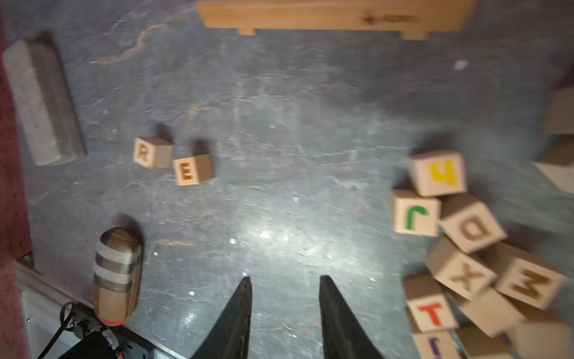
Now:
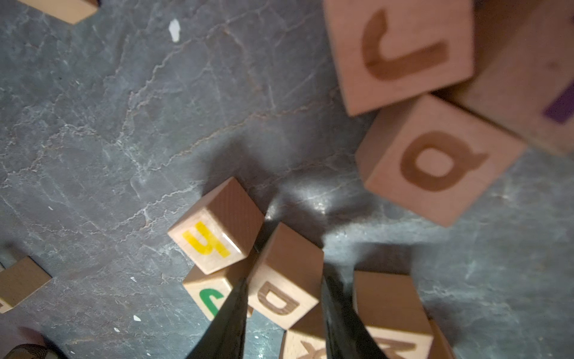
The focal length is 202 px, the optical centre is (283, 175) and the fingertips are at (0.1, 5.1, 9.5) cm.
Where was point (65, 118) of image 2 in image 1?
[345, 78]
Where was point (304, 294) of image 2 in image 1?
[498, 229]
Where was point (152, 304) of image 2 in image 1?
[294, 225]
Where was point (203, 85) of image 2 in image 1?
[458, 94]
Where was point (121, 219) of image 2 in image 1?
[328, 151]
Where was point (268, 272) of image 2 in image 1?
[481, 208]
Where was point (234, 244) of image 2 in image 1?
[463, 180]
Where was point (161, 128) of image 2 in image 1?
[411, 106]
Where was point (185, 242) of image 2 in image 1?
[427, 169]
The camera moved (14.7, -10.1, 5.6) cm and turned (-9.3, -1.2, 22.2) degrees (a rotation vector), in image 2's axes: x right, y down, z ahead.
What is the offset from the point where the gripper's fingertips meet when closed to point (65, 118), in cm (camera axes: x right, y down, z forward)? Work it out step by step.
Same point in image 1: (345, 78)
Lens distortion: small
With the camera's turn undone = (345, 78) rotated by (9.3, 1.2, -22.2) degrees = (304, 14)
Shift in x = 304 - 65 = 239 px
Pixels from centre = 304 - 283 = 21 px
Depth = (focal length * move right - pixels from centre * move ahead) / shift = (202 * 14.7 - 21 * 5.6) / 239 = (2969.4 - 117.6) / 239 = 2851.8 / 239 = 11.9 cm
Right of the camera ~ -13.0 cm
Down from the camera ~ -3.1 cm
Offset = (right, down, depth) - fingertips = (-13.0, -3.1, 11.9) - (0.1, 5.1, 9.5) = (-13.1, -8.2, 2.4) cm
If I closed now, would that point be between the fingertips? no
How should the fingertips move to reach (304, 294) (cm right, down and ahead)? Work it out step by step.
Same point in image 1: (498, 229)
Lens distortion: small
With the camera's turn undone = (498, 229) rotated by (9.3, 1.2, -22.2) degrees = (506, 109)
Shift in x = 506 - 304 = 202 px
Pixels from centre = 506 - 283 = 223 px
Depth = (focal length * move right - pixels from centre * move ahead) / shift = (202 * 14.7 - 223 * 5.6) / 202 = (2969.4 - 1248.8) / 202 = 1720.6 / 202 = 8.5 cm
Right of the camera ~ 0.9 cm
Down from the camera ~ 4.7 cm
Offset = (right, down, depth) - fingertips = (0.9, 4.7, 8.5) - (0.1, 5.1, 9.5) = (0.8, -0.4, -1.0) cm
If I closed now, would that point be between the fingertips? yes
